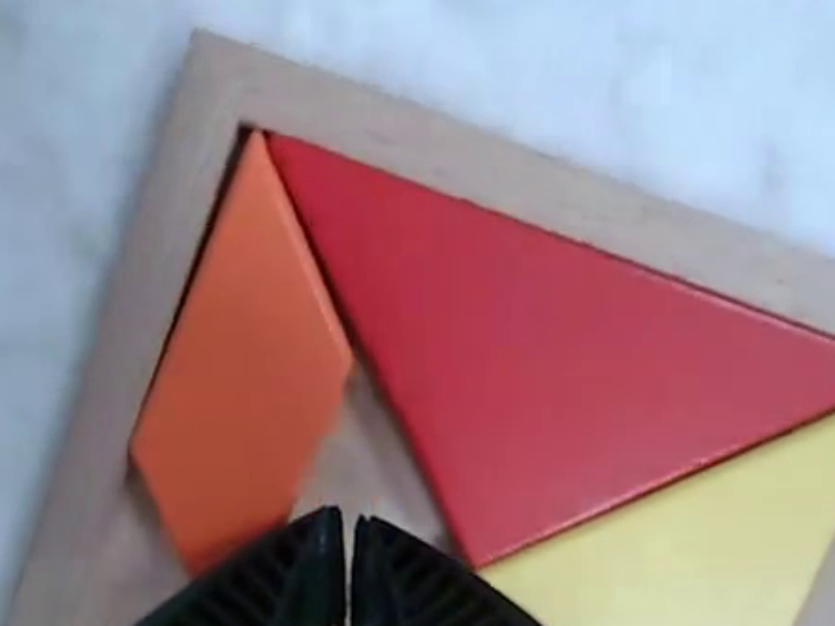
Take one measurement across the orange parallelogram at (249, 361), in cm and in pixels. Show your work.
True span: about 2.6 cm
Endpoints: (171, 332), (341, 397)
Span in pixels = sqrt((341 - 171)^2 + (397 - 332)^2) = 182 px
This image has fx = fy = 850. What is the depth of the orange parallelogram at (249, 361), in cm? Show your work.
Depth = focal length * true span / span in pixels = 850 * 2.6 / 182 = 12.1 cm
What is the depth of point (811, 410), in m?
0.120
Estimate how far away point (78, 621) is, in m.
0.131
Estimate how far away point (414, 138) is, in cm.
11.5
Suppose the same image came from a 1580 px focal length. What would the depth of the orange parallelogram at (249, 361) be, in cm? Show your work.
Depth = focal length * true span / span in pixels = 1580 * 2.6 / 182 = 22.6 cm
